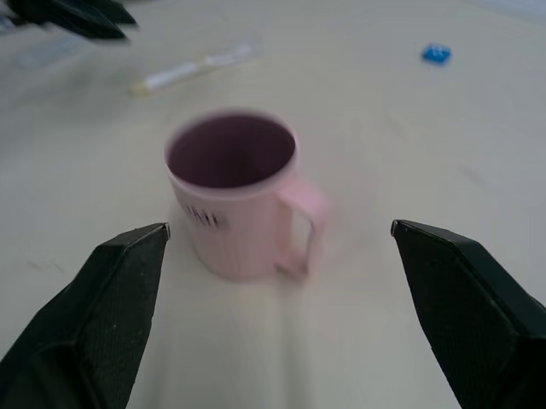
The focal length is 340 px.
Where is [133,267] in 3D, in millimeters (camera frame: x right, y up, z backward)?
(-30, -15, -76)

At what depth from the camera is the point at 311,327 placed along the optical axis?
0.21 meters

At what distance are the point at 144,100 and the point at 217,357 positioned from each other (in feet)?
1.05

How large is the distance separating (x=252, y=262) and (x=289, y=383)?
2.95 inches

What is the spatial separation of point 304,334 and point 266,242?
0.06m

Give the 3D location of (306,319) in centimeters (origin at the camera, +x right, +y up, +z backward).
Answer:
(2.6, -7.6, -21.7)

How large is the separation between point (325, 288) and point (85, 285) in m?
0.19

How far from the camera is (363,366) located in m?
0.20

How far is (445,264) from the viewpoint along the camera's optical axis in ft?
0.24

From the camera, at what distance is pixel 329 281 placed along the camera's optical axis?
0.763 feet

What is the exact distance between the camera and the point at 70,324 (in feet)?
0.19

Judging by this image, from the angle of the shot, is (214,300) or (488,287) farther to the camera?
(214,300)

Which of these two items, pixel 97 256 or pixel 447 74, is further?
pixel 447 74

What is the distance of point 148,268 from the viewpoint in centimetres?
8.6

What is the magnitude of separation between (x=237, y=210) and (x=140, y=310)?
9.8 cm

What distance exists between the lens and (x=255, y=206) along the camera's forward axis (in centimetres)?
17.5

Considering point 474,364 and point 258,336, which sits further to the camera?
point 258,336

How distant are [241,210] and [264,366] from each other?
0.325 feet

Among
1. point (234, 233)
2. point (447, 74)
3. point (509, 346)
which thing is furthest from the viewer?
point (447, 74)

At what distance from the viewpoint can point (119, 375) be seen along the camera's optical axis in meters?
0.07

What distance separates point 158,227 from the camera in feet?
0.30

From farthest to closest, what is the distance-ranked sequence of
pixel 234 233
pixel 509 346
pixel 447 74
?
pixel 447 74 > pixel 234 233 > pixel 509 346

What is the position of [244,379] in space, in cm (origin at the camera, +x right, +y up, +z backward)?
(-1.3, -10.4, -19.6)
